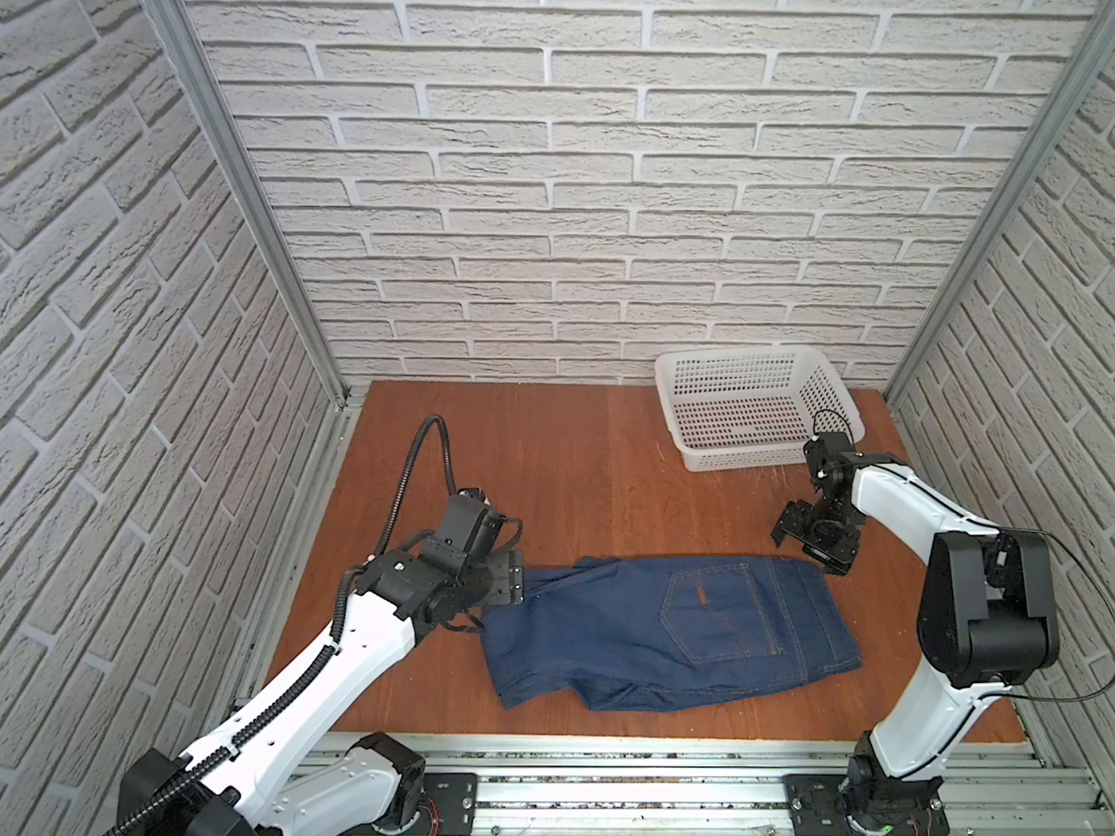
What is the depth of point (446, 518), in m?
0.610
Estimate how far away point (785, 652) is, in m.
0.854
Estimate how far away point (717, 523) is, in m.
1.043
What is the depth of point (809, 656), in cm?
85.4
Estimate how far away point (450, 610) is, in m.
0.575
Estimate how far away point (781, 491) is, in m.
1.098
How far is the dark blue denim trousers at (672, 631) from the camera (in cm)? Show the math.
Endpoints: (670, 557), (674, 705)
True size: about 21.5 cm
Apparent size = sqrt((674 - 670)^2 + (705 - 557)^2) = 148 px
Focal length: about 580 px
Distance from the camera = focal length * true size / apparent size = 580 * 21.5 / 148 = 84.3 cm
